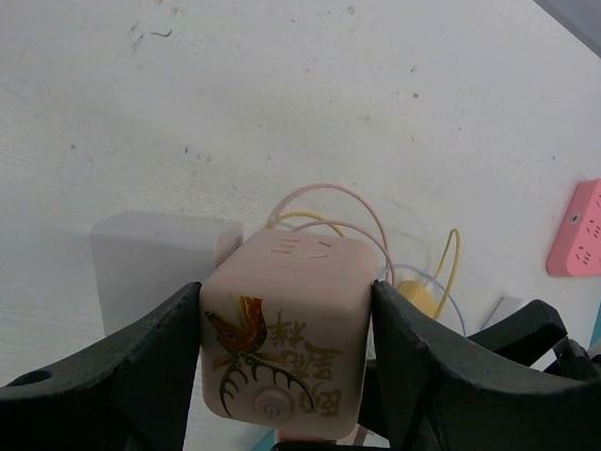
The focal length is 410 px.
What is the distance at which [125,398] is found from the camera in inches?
3.27

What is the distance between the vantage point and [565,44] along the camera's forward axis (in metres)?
0.553

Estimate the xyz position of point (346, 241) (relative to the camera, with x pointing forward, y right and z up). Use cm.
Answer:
(17.1, 1.9, -0.7)

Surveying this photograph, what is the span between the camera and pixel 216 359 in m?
0.139

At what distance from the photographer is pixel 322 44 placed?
1.247ft

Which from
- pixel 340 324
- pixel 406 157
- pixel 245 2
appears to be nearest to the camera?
pixel 340 324

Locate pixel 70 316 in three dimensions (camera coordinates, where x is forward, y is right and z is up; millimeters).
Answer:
(289, -159, -63)

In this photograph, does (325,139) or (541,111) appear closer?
(325,139)

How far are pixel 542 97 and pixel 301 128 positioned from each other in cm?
36.4

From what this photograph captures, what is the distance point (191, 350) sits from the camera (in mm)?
130

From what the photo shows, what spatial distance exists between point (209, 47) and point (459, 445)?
0.337 m

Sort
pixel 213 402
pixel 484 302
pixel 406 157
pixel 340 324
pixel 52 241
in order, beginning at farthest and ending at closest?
pixel 484 302, pixel 406 157, pixel 52 241, pixel 213 402, pixel 340 324

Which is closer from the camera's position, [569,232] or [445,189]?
[445,189]

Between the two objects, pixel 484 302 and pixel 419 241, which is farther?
pixel 484 302

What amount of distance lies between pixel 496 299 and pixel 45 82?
492 mm

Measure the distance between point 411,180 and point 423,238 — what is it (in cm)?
6.3

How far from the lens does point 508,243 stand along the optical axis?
1.617 feet

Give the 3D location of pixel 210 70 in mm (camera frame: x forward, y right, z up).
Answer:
(334, -73, 126)

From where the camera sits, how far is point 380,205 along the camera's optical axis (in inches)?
16.07

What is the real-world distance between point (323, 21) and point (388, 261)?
238mm

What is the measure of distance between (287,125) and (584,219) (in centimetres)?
41.8

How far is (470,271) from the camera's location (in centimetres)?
46.3

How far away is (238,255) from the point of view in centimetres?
15.2
